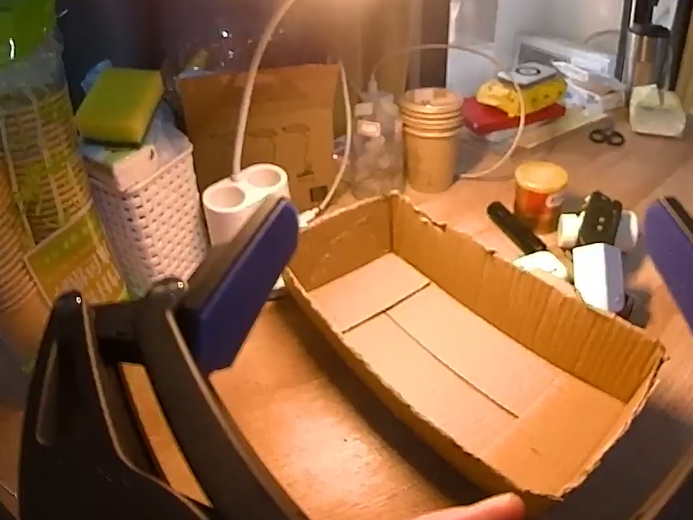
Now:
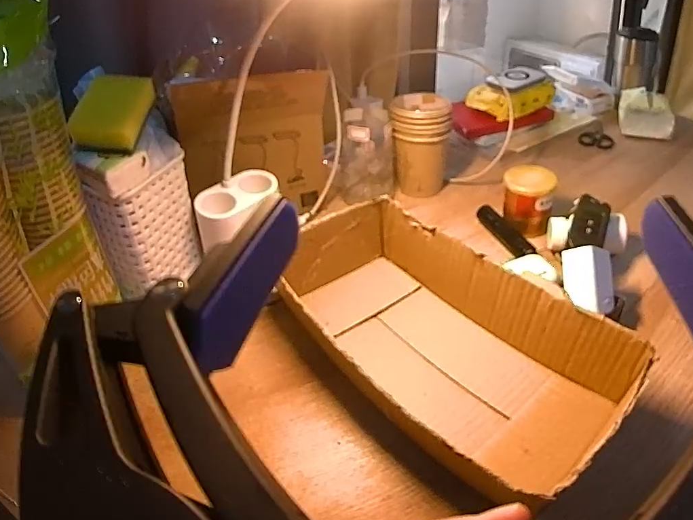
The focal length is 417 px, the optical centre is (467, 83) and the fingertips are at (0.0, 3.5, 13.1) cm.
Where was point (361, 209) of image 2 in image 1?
[370, 204]
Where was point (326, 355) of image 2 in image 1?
[334, 351]
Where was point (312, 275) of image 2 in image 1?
[321, 271]
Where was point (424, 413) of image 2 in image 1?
[432, 411]
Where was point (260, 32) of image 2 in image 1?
[271, 26]
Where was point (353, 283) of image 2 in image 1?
[362, 278]
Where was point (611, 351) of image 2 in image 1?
[621, 350]
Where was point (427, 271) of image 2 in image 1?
[437, 267]
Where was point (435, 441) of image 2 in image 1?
[443, 440]
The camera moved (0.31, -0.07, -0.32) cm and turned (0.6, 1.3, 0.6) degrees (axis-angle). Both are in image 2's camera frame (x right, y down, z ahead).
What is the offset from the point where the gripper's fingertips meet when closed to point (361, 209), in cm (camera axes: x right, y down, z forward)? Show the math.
In image 1: (370, 204)
Lens distortion: small
Corrected for the turn = (370, 204) rotated by (-0.6, -1.3, -0.6) degrees = (361, 211)
Disparity in y = 211 - 209 = 2 px, too small to triangulate
Estimated depth ≈ 34.0 cm
Right of the camera ≈ -9.1 cm
Down from the camera ≈ 10.8 cm
Offset = (right, down, depth) - fingertips = (-9.1, 10.8, 34.0) - (0.0, 3.5, 13.1) = (-9.1, 7.3, 20.9) cm
Between the fingers? no
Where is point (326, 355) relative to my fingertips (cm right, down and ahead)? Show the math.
In image 1: (334, 351)
Lens distortion: too large to triangulate
Estimated depth ≈ 24.9 cm
Right of the camera ≈ -10.4 cm
Down from the camera ≈ 20.2 cm
Offset = (right, down, depth) - fingertips = (-10.4, 20.2, 24.9) - (0.0, 3.5, 13.1) = (-10.4, 16.7, 11.8) cm
Between the fingers? no
